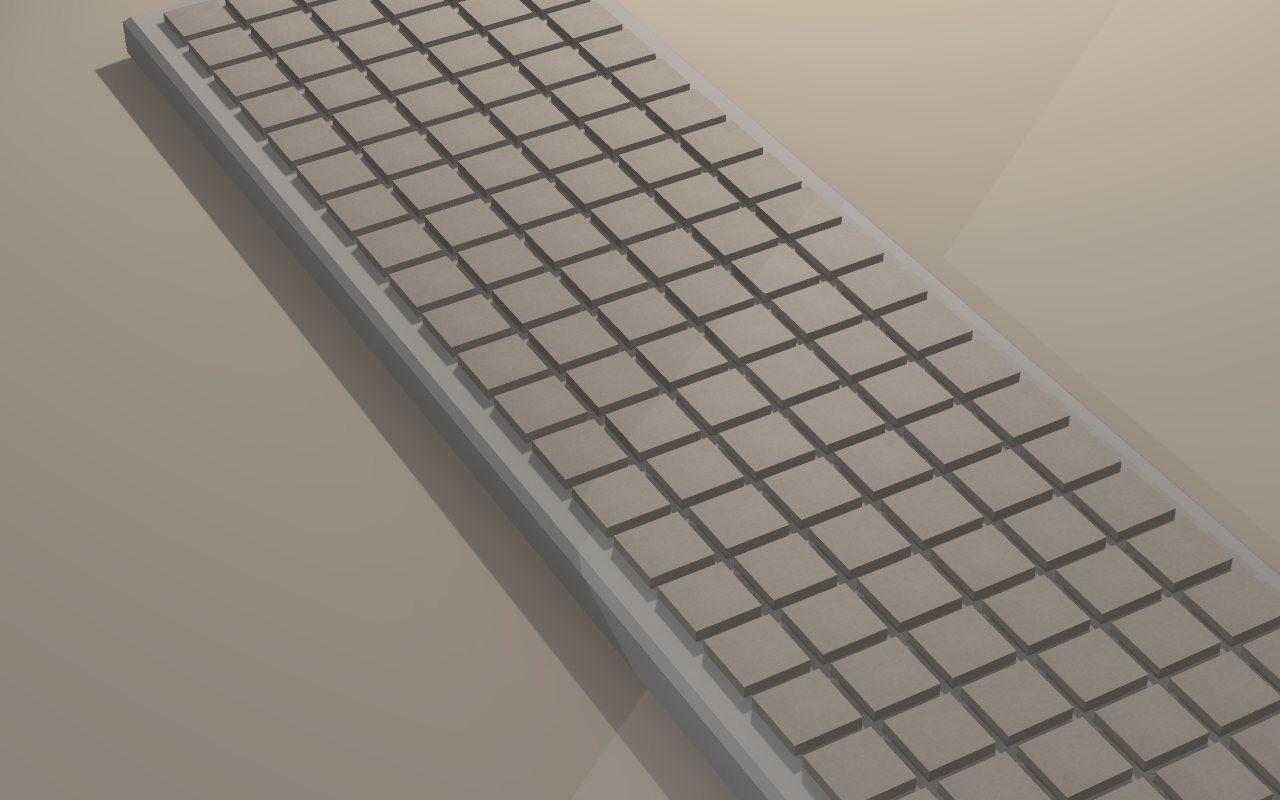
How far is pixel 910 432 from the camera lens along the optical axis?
58.0 cm

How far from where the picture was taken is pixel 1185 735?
0.504m

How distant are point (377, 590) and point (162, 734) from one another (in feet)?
0.198

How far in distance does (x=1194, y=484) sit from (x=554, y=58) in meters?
0.227

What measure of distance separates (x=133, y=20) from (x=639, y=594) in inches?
11.32

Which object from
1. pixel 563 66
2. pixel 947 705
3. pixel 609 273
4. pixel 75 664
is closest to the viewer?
pixel 947 705

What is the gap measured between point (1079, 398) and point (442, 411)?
15.4 cm

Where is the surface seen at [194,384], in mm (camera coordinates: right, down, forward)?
(-109, -4, 624)

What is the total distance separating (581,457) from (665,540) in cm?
3.4

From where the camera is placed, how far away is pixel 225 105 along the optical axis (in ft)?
2.296

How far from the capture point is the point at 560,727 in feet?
1.740

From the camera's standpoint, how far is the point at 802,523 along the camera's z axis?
21.92 inches

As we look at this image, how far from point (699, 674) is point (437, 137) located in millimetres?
213

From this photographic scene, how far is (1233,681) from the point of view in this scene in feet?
1.691

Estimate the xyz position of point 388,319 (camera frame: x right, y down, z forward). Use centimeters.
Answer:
(-6.1, -2.0, 62.1)

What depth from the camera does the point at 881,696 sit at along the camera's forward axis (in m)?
0.513

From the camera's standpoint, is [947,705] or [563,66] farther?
[563,66]

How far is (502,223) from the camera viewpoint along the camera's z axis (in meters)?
0.648

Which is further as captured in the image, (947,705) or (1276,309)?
(1276,309)

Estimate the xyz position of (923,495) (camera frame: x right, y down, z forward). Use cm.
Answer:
(6.3, 2.1, 56.2)

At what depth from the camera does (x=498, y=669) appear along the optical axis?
544 millimetres

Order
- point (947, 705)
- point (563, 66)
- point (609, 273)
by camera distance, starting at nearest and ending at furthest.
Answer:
1. point (947, 705)
2. point (609, 273)
3. point (563, 66)
